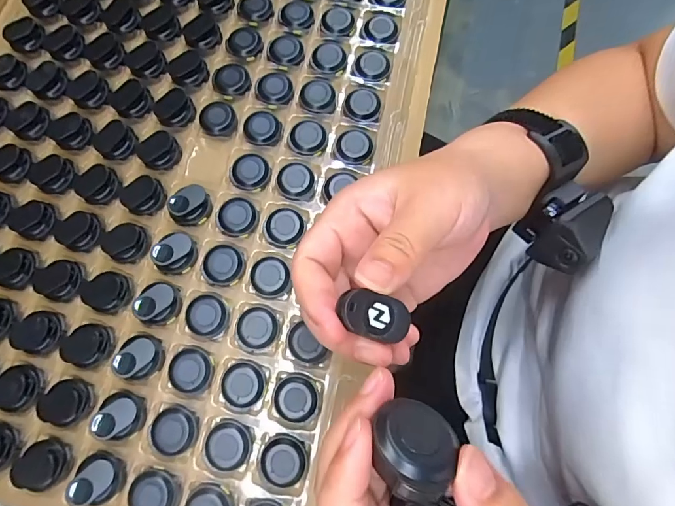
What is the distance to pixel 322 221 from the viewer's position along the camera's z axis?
0.644 feet

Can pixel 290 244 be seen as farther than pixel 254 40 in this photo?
No

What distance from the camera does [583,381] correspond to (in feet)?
0.841

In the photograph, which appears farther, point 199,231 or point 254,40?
point 254,40

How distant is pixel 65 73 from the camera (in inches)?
12.56

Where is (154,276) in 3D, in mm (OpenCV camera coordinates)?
(-131, 17, 290)

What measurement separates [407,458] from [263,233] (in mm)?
196

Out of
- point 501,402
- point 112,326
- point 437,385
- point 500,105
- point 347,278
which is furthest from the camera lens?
point 500,105

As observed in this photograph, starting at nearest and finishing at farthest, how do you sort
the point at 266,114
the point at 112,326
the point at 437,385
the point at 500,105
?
the point at 112,326 → the point at 266,114 → the point at 437,385 → the point at 500,105

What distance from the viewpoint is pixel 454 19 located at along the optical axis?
48.00 inches

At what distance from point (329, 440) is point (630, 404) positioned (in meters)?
0.163

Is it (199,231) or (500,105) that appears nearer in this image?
(199,231)

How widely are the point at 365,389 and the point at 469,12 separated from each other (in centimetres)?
137.9

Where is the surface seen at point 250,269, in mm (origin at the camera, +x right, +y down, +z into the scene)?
(-63, 11, 297)

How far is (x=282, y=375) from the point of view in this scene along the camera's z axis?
11.13 inches

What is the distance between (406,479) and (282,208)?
8.15 inches

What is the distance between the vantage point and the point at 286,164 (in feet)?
1.034

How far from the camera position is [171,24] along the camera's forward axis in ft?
1.090

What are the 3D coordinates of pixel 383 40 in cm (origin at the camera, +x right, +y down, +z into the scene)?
(3.7, -17.7, 34.4)

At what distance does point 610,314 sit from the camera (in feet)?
0.807

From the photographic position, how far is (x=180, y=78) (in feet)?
1.056

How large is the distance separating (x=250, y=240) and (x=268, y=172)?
5.5 cm

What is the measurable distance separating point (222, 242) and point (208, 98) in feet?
0.399
